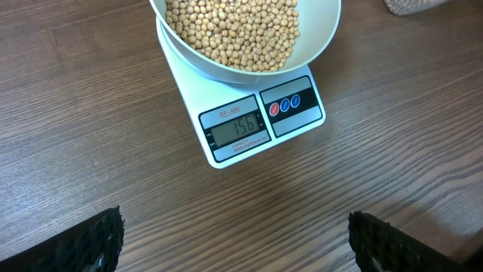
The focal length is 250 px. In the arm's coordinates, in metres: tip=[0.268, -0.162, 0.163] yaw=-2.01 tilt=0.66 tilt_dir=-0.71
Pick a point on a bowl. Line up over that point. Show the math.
Bowl: pixel (319, 11)
Where the gripper would land: (207, 196)
Gap right in the image ≈ 0.097 m
Gap up in the image ≈ 0.179 m
Image right, in the arm's axes = (cos(yaw), sin(yaw)) = (cos(-2.01), sin(-2.01)) = (-0.425, -0.905)
Image up, in the arm's axes = (-sin(yaw), cos(yaw)) = (0.905, -0.425)
Move = gap right × image right + gap up × image up = 0.097 × (-0.425, -0.905) + 0.179 × (0.905, -0.425) = (0.121, -0.164) m
Target = tip + move = (0.268, -0.162) + (0.121, -0.164) = (0.389, -0.326) m
Distance to move = √(0.121² + (-0.164)²) = 0.204 m
Lined up before moving (within 0.02 m)? 0.204 ≥ 0.02, so no
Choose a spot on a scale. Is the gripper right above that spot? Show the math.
Scale: pixel (247, 116)
Where the gripper would land: (207, 196)
Gap right in the image ≈ 0.038 m
Gap up in the image ≈ 0.085 m
Image right, in the arm's axes = (cos(yaw), sin(yaw)) = (cos(-2.01), sin(-2.01)) = (-0.425, -0.905)
Image up, in the arm's axes = (-sin(yaw), cos(yaw)) = (0.905, -0.425)
Move = gap right × image right + gap up × image up = 0.038 × (-0.425, -0.905) + 0.085 × (0.905, -0.425) = (0.061, -0.071) m
Target = tip + move = (0.268, -0.162) + (0.061, -0.071) = (0.329, -0.233) m
Distance to move = √(0.061² + (-0.071)²) = 0.094 m
Lined up (within 0.02 m)? 0.094 ≥ 0.02, so no
